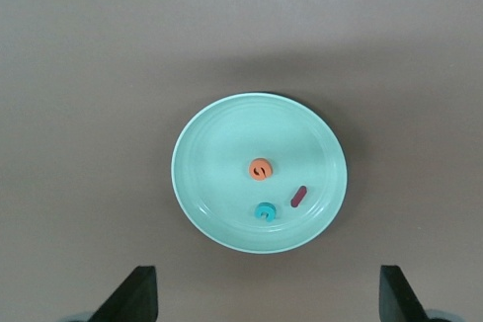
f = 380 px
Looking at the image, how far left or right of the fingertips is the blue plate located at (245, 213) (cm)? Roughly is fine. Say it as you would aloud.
Left five centimetres.
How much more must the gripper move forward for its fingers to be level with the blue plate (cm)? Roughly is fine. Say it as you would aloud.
Thirty centimetres.
